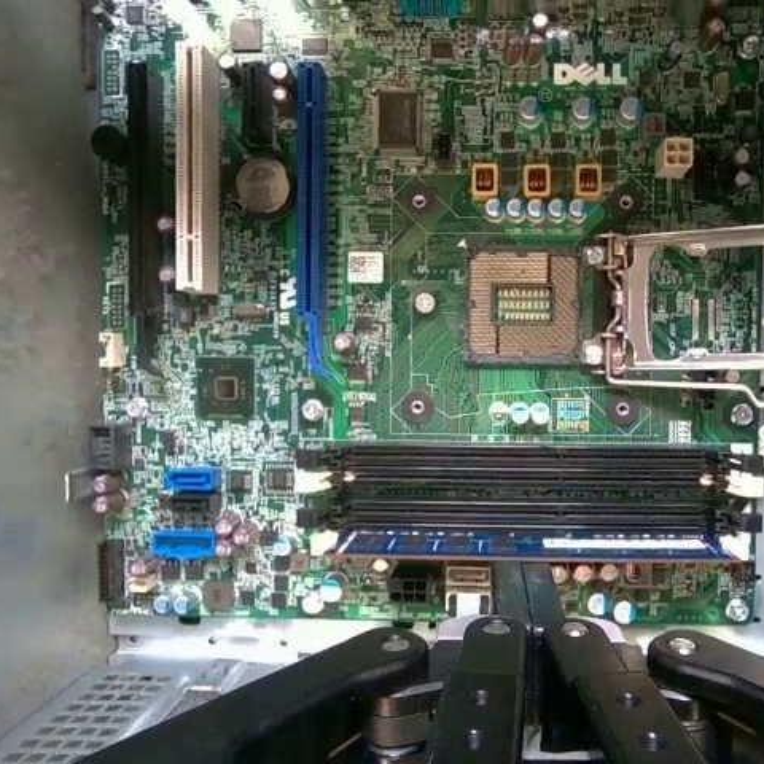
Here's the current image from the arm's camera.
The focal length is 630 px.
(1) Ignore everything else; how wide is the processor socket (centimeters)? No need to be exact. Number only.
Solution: 4
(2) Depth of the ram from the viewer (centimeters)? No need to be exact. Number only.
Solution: 22
